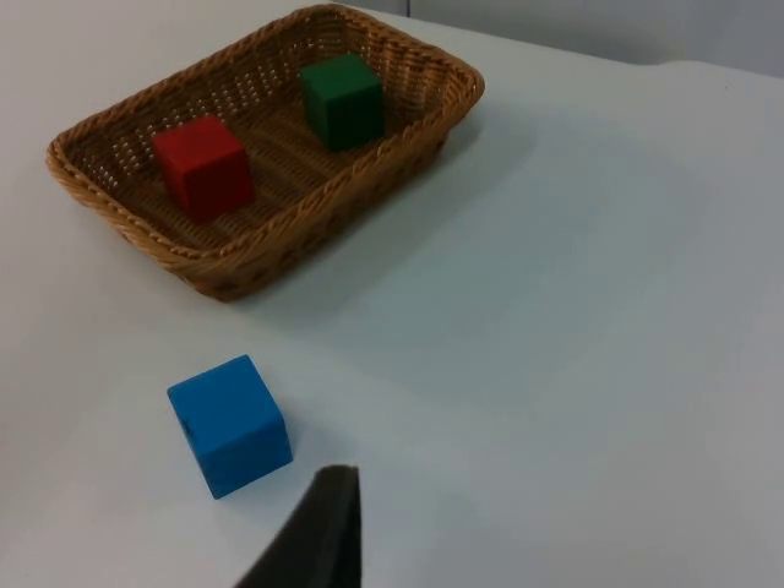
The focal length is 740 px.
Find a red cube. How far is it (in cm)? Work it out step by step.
Pixel: (202, 159)
Opposite edges: (189, 123), (222, 214)
Span in pixels = √((222 - 189)² + (214 - 123)²) = 97 px
True span ≈ 6.8 cm
Distance from the camera = focal length × true span / span in pixels = 740 × 6.8 / 97 = 51.9 cm
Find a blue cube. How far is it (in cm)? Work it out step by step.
Pixel: (227, 410)
Opposite edges: (208, 371), (257, 477)
Span in pixels = √((257 - 208)² + (477 - 371)²) = 117 px
True span ≈ 6.6 cm
Distance from the camera = focal length × true span / span in pixels = 740 × 6.6 / 117 = 41.7 cm
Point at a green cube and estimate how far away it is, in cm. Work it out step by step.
Pixel: (341, 88)
Opposite edges: (334, 59), (355, 146)
Span in pixels = √((355 - 334)² + (146 - 59)²) = 89 px
True span ≈ 6.9 cm
Distance from the camera = focal length × true span / span in pixels = 740 × 6.9 / 89 = 57.4 cm
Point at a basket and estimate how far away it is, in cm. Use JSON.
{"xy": [129, 183], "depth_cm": 57.4}
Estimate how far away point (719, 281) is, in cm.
52.1
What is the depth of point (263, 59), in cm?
62.5
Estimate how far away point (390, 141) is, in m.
0.522
